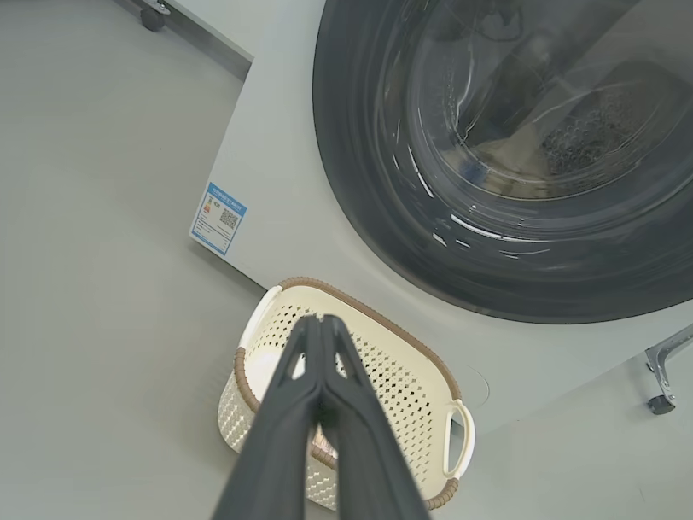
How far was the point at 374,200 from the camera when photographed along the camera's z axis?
48.2 cm

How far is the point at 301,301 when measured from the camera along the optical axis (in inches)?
22.56

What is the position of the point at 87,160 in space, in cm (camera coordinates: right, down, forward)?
(-45.0, -17.4, 69.4)

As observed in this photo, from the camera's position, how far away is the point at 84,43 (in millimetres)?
922

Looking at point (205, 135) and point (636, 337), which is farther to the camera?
point (205, 135)

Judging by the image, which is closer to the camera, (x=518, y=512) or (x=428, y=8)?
(x=428, y=8)

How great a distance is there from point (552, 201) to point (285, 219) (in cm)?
32.9

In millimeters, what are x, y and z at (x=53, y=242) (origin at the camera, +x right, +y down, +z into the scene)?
(-415, -25, 559)

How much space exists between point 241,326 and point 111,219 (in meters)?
0.272

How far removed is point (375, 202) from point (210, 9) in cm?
88.0

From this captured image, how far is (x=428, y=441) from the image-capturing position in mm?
536

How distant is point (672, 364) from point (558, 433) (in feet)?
2.567

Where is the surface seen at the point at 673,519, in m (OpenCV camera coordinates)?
(0.677, 0.536, 0.862)

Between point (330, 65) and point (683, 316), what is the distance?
1.585 ft

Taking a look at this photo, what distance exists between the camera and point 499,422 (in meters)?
0.665

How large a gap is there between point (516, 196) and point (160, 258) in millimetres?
511

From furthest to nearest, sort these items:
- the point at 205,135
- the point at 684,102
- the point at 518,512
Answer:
the point at 205,135 > the point at 518,512 > the point at 684,102

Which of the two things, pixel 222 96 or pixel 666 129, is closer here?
pixel 666 129

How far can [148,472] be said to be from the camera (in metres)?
0.439

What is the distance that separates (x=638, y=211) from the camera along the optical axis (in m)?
0.450

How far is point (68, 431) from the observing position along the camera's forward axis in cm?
42.4

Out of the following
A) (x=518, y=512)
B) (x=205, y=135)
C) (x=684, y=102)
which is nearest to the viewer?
(x=684, y=102)

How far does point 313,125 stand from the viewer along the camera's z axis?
1.586ft
